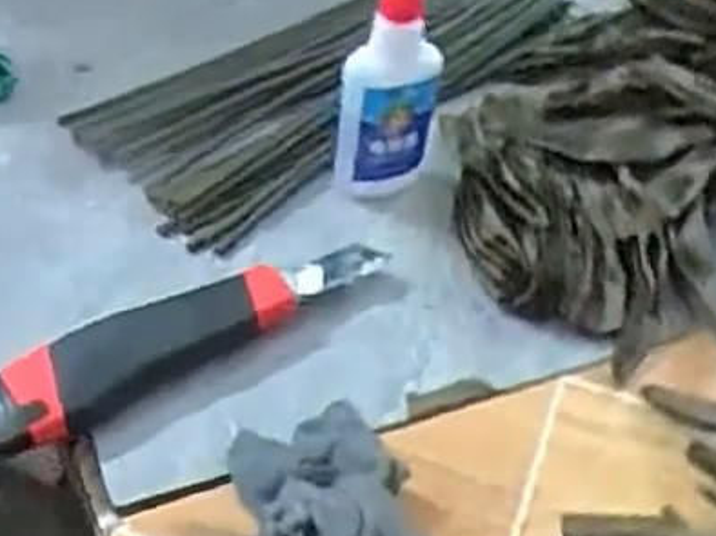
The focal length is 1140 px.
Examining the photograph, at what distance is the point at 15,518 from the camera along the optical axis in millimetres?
952

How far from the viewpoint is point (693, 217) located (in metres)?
0.526

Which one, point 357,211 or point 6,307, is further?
point 357,211

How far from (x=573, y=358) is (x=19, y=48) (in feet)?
1.112

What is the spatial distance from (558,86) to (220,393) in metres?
0.254

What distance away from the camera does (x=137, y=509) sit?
416 millimetres

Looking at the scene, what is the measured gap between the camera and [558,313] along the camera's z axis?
494mm

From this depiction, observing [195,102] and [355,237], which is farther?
[195,102]

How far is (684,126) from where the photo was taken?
0.560m

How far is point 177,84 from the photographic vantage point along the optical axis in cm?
57.8

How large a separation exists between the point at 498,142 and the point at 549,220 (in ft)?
0.235

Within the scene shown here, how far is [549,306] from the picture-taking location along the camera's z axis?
0.495 m

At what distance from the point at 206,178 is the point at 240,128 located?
0.039 m

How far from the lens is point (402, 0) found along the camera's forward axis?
483 millimetres

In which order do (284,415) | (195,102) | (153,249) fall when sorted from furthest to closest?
1. (195,102)
2. (153,249)
3. (284,415)

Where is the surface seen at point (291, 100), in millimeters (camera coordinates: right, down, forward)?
(-34, -84, 574)

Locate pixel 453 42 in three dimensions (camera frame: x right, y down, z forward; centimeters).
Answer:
(5.1, -12.1, 61.9)

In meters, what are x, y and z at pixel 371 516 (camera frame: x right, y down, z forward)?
(0.005, 0.087, 0.395)

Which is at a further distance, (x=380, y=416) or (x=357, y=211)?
(x=357, y=211)

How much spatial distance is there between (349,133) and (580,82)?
0.140 metres

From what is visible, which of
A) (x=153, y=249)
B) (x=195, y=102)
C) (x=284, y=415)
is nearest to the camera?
(x=284, y=415)

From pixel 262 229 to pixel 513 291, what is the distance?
11.5 centimetres

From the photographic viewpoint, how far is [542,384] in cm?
47.6
